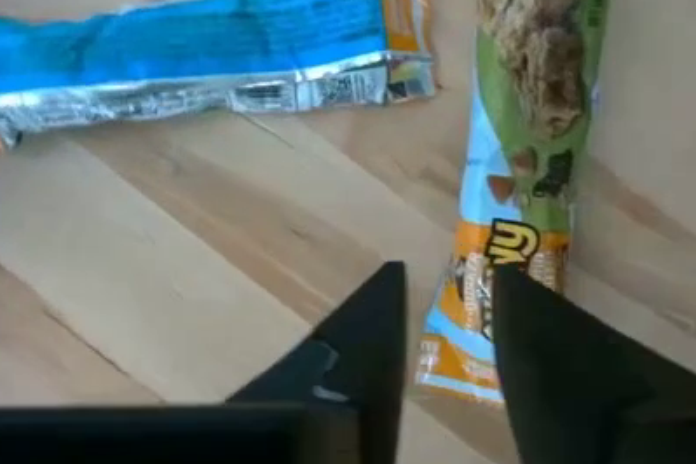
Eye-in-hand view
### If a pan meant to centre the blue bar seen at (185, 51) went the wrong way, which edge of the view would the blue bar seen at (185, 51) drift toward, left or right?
Left

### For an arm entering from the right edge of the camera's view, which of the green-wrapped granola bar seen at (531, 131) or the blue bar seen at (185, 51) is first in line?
The green-wrapped granola bar

